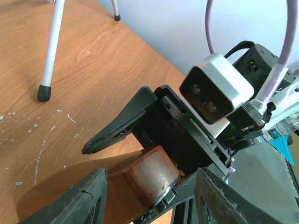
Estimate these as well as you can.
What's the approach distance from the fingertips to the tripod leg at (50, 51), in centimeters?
22.2cm
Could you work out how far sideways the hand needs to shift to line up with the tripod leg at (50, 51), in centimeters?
15.5cm left
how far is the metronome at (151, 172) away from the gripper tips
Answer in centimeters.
1.5cm
